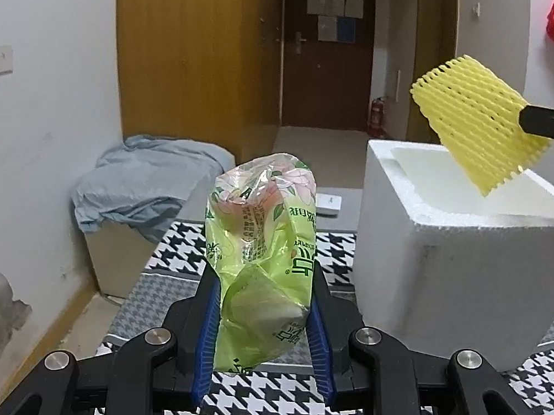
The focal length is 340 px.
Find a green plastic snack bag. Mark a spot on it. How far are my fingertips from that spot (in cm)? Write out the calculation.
Where the fingertips would meet: pixel (260, 272), depth ≈ 13.1 cm
Green plastic snack bag: pixel (260, 207), depth ≈ 12.4 cm
Ahead = object depth - fingertip depth = 12.4 - 13.1 = -0.7 cm
Right of the fingertips ≈ 0.0 cm
Down from the fingertips ≈ -2.6 cm
Total distance = sqrt(ahead^2 + right^2 + down^2) = sqrt((-0.7)^2 + 0.0^2 + (-2.6)^2) = 2.7 cm
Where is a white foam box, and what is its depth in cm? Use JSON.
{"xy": [453, 269], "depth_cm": 18.4}
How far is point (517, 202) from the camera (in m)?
0.265
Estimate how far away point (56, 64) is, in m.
0.991
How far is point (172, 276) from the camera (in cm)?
37.8
